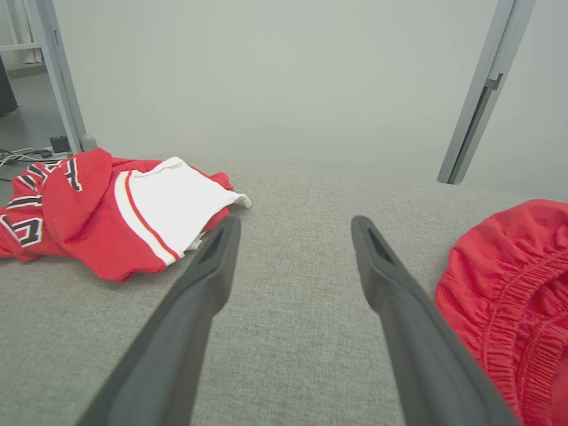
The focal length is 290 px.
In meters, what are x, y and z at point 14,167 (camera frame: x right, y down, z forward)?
(-1.072, -0.180, 1.174)

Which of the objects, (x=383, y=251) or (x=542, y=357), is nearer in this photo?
(x=383, y=251)

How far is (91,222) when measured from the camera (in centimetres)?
25.3

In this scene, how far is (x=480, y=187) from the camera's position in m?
0.687

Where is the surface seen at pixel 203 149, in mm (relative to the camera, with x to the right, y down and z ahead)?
(-217, -170, 792)

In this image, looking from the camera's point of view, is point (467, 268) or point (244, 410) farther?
point (467, 268)

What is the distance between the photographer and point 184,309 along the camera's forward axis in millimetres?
73

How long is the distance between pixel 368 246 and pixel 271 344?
13.6cm

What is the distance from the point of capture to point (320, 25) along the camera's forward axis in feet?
1.906

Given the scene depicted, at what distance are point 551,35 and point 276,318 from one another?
0.732 metres

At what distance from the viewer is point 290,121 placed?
701 millimetres

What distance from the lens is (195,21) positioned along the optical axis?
62.5 cm

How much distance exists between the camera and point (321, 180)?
0.397 metres

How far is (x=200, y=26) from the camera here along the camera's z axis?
629 millimetres

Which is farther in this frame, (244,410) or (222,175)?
(222,175)

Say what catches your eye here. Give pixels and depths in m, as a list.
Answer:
- garment [548,307]: 0.192 m

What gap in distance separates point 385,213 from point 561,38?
57.3cm

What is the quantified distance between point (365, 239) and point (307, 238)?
0.191 metres
